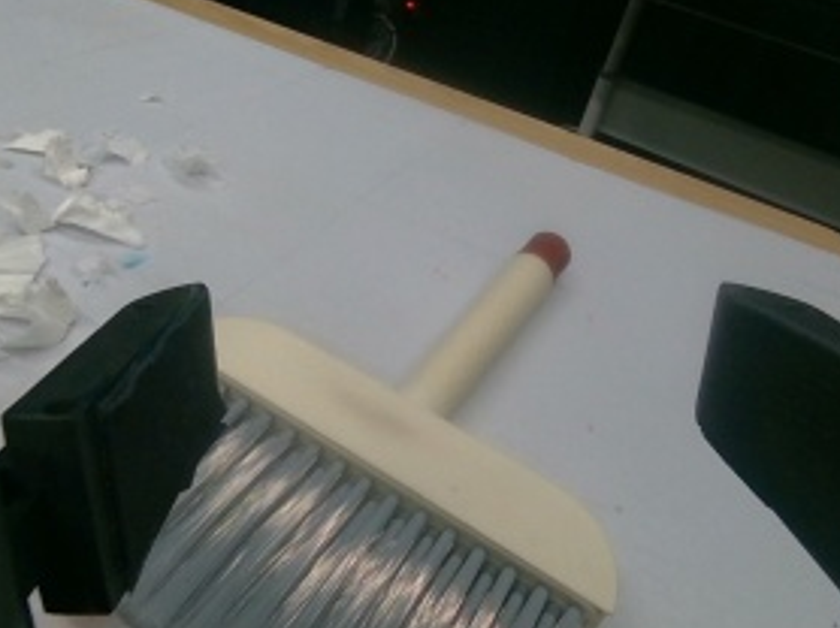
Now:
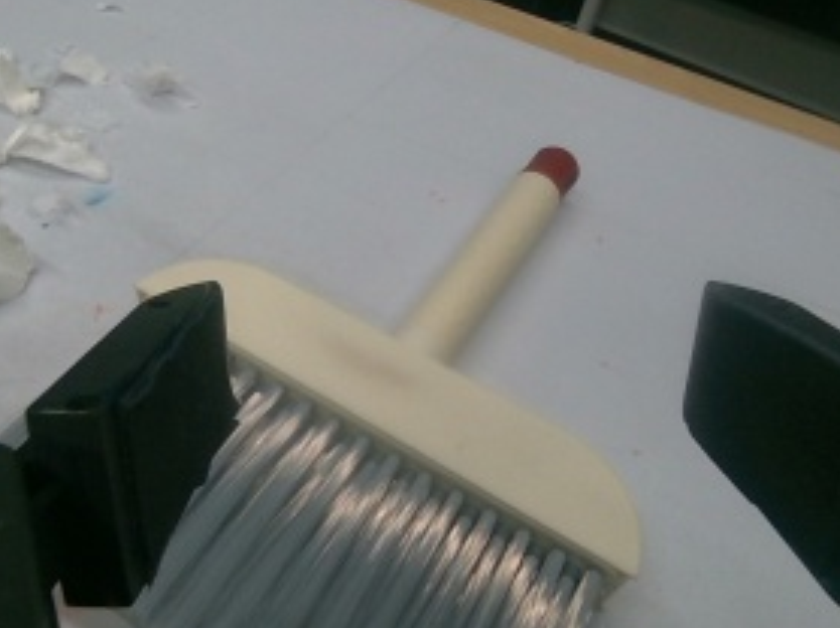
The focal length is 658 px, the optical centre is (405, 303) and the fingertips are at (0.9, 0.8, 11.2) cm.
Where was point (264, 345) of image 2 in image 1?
[278, 393]
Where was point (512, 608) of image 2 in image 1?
out of view
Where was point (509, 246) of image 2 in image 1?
[504, 317]
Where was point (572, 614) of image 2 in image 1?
out of view
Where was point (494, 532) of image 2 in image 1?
[481, 570]
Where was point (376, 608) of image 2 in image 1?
out of view
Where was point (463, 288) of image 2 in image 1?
[462, 353]
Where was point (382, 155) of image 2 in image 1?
[390, 234]
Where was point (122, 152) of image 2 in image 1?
[157, 223]
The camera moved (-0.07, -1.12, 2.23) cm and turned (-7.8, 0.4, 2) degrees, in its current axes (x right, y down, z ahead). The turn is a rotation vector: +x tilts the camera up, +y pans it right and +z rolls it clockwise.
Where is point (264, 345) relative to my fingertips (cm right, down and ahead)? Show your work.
In image 1: (278, 393)
Lens distortion: small
Without the rotation = (278, 393) rotated by (7.8, -0.4, -2) degrees = (276, 307)
Parallax in y = 307 - 345 = -38 px
Pixels from centre = 307 - 303 = 4 px
Depth = (focal length · move down - pixels from centre · move ahead) / parallax = (658 · (-1.12) - 4 · 2.23) / (-38) = (-736.96 - 8.92) / (-38) = -745.88 / (-38) = 19.6 cm
Right of the camera = (x - centre x) · depth / focal length = (264 - 405) · 19.6 / 658 = -4.2 cm
Down from the camera = (y - centre y) · depth / focal length = (345 - 303) · 19.6 / 658 = 1.3 cm
From the fingertips = (right, down, depth) - fingertips = (-4.2, 1.3, 19.6) - (0.9, 0.8, 11.2) = (-5.1, 0.5, 8.4) cm
If I closed now, would that point be between the fingertips? no
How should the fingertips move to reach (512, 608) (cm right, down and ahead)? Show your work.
In image 1: out of view, so can't triangulate
Depth by eye ≈ 16.0 cm
Right of the camera = (x - centre x) · depth / focal length = (512 - 405) · 16.0 / 658 = 2.6 cm
Down from the camera = (y - centre y) · depth / focal length = (608 - 303) · 16.0 / 658 = 7.4 cm
From the fingertips = (right, down, depth) - fingertips = (2.6, 7.4, 16.0) - (0.9, 0.8, 11.2) = (1.7, 6.6, 4.8) cm
If I closed now, would that point be between the fingertips? no
